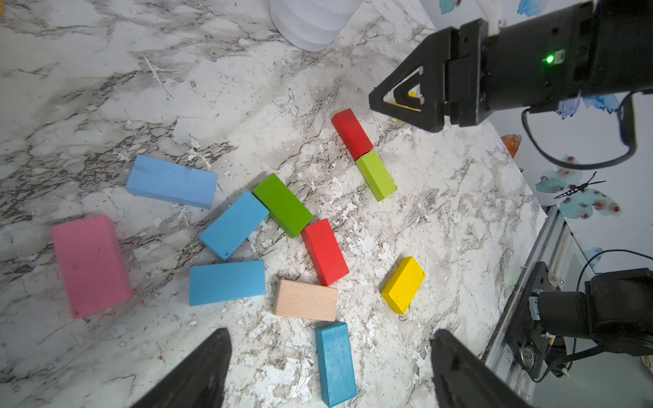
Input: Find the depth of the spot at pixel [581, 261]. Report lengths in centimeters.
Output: 54.1 centimeters
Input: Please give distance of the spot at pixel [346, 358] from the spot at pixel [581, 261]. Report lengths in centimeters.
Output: 66.5 centimeters
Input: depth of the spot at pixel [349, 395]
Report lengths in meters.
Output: 0.211 meters
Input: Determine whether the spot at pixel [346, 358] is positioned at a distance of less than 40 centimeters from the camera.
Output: yes
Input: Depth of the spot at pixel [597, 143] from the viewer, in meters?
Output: 0.477 meters
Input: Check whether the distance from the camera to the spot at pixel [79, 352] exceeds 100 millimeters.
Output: yes
